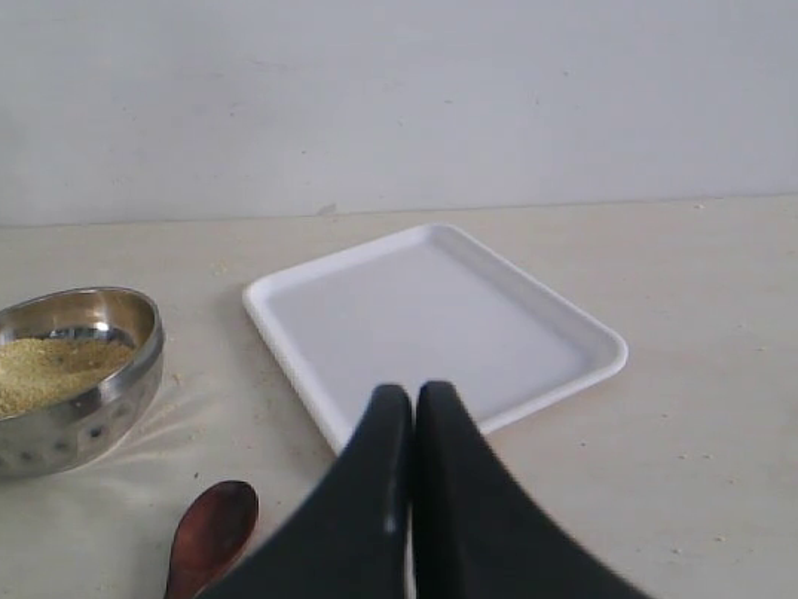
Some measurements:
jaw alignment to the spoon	left 100 millimetres / down 197 millimetres
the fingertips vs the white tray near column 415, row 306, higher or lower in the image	lower
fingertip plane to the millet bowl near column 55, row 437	238 millimetres
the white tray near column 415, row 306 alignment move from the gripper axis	right 4 millimetres / down 168 millimetres
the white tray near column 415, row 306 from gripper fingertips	432 millimetres
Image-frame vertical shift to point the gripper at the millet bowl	down
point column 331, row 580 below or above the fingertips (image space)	below
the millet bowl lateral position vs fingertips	left 192 millimetres
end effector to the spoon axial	198 millimetres
